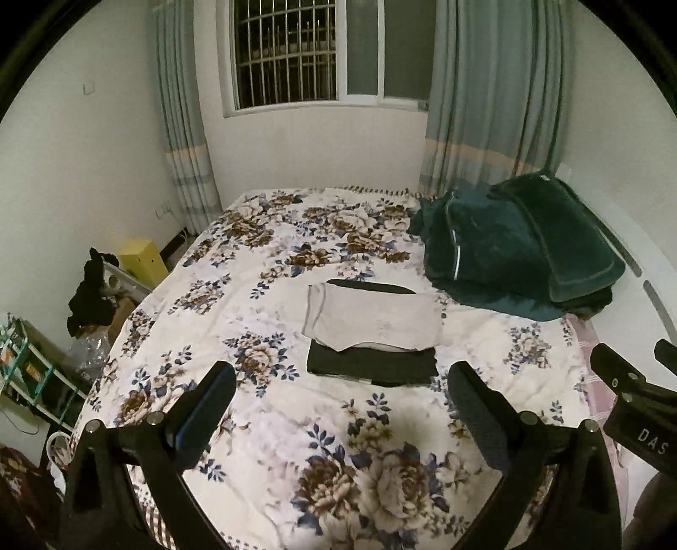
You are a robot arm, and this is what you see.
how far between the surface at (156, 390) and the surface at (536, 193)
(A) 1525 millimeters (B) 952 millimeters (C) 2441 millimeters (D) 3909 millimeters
(A) 1525 millimeters
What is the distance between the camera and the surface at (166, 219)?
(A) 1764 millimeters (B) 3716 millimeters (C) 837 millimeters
(A) 1764 millimeters
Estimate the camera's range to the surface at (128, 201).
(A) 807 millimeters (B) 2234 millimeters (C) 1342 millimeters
(C) 1342 millimeters
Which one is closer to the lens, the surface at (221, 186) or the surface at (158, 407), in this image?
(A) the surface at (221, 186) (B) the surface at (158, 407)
(B) the surface at (158, 407)
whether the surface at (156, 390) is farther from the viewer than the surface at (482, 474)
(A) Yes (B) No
(A) Yes
